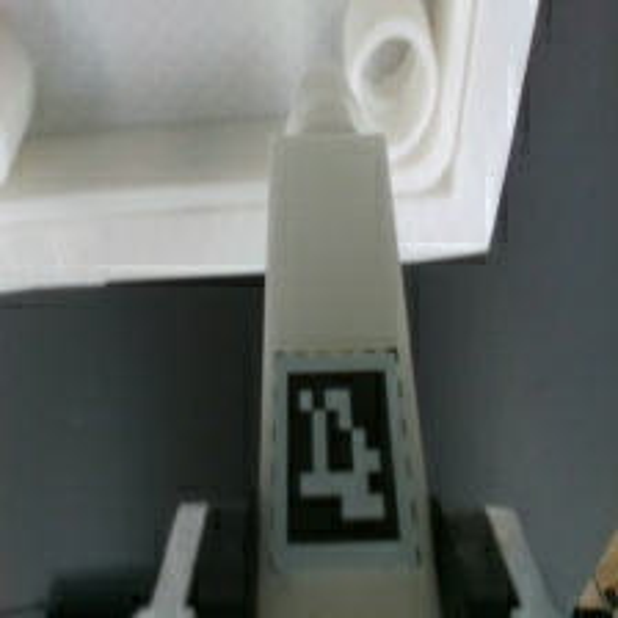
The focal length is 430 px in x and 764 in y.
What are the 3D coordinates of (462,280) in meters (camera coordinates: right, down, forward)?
(0.083, -0.008, 0.242)

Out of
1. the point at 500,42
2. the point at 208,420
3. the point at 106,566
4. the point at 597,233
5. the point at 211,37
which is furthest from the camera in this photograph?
the point at 106,566

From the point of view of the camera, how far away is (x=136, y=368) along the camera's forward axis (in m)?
0.270

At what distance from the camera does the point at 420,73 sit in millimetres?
165

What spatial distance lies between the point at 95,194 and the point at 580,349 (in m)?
0.271

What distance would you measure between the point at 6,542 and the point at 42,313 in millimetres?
179

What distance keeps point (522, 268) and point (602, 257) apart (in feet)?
0.140

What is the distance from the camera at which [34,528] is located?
0.347m

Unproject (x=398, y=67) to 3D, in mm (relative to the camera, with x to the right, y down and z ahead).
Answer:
(35, -54, 178)

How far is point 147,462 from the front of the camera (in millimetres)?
311

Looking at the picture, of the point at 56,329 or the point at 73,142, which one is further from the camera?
the point at 56,329

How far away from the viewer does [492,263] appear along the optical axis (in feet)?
0.781

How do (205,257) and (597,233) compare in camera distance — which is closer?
(205,257)

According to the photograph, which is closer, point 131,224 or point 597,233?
point 131,224

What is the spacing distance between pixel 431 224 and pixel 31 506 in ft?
1.055

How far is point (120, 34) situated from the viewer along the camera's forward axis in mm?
178

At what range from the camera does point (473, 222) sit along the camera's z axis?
0.615 feet

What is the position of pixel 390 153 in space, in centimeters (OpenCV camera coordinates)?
(3.1, -3.4, 17.3)

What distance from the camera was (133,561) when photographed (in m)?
0.372

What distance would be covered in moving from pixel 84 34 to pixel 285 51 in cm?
8.2

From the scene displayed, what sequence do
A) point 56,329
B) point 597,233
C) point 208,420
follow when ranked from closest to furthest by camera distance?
point 597,233 < point 56,329 < point 208,420

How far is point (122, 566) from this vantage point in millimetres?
376

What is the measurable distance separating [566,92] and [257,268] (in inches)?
5.73
